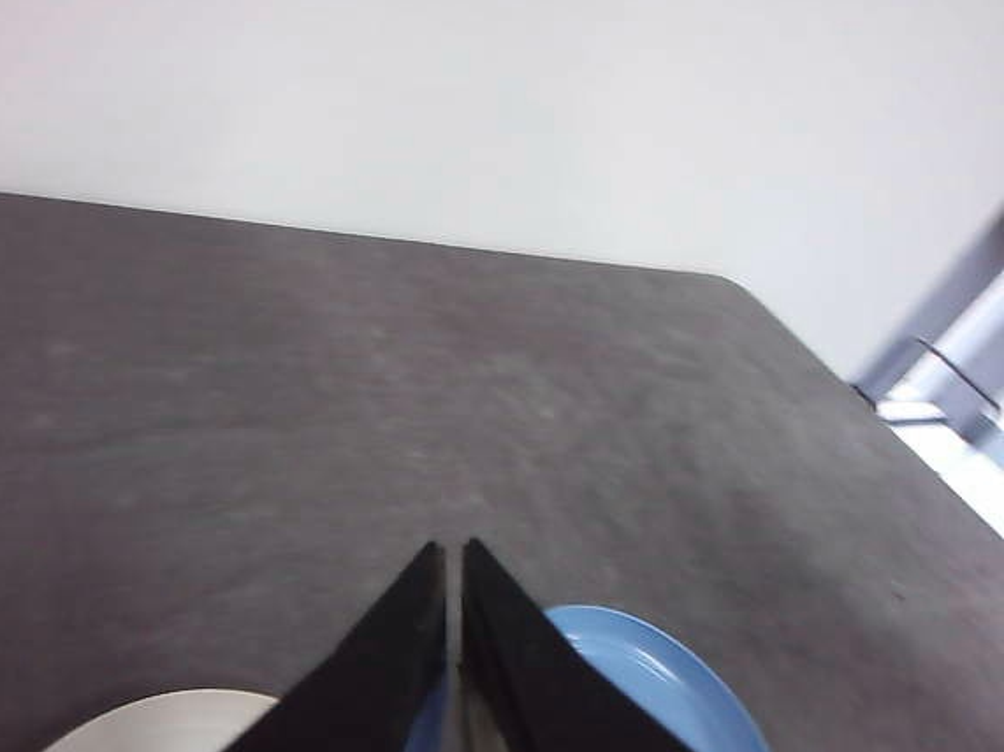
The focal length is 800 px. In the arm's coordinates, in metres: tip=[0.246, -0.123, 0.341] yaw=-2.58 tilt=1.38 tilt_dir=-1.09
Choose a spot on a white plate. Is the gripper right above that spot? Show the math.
White plate: at (143, 735)
Where the gripper would land: below the image
Gap right in the image ≈ -0.048 m
Gap up in the image ≈ 0.145 m
Image right, in the arm's axes = (cos(yaw), sin(yaw)) = (cos(-2.58), sin(-2.58)) = (-0.846, -0.533)
Image up, in the arm's axes = (-sin(yaw), cos(yaw)) = (0.533, -0.846)
Move = gap right · image right + gap up · image up = -0.048 · (-0.846, -0.533) + 0.145 · (0.533, -0.846) = (0.118, -0.097) m
New position = tip + move = (0.246, -0.123) + (0.118, -0.097) = (0.364, -0.220) m
Distance to move = √(0.118² + (-0.097)²) = 0.153 m
Lined up (within 0.02 m)? 0.153 ≥ 0.02, so no
